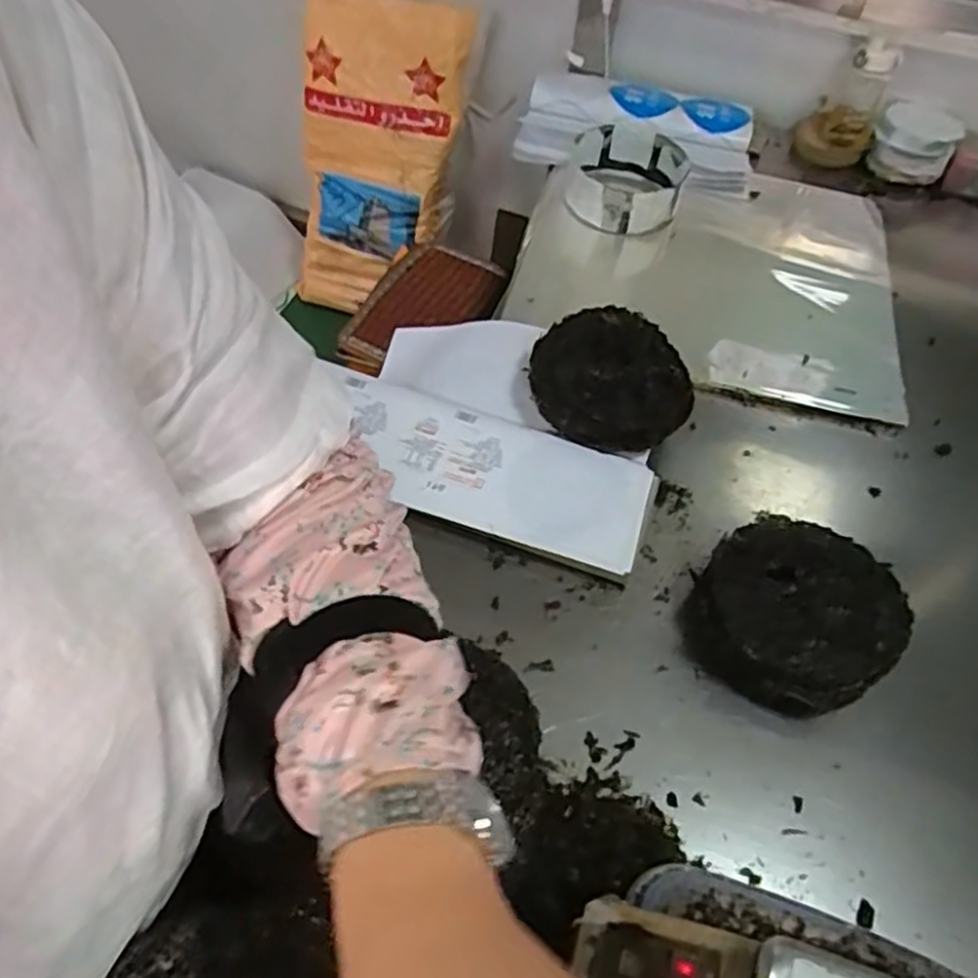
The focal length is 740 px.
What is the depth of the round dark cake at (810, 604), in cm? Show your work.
Edge pixels: (711, 551), (892, 668)
True span: about 24.8 cm
Span in pixels = sqrt((892 - 711)^2 + (668 - 551)^2) = 216 px
Distance = focal length * true span / span in pixels = 740 * 24.8 / 216 = 85.0 cm
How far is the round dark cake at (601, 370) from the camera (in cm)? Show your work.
Edge pixels: (528, 379), (691, 379)
True span: about 21.8 cm
Span in pixels = 691 - 528 = 163 px
Distance = focal length * true span / span in pixels = 740 * 21.8 / 163 = 99.0 cm
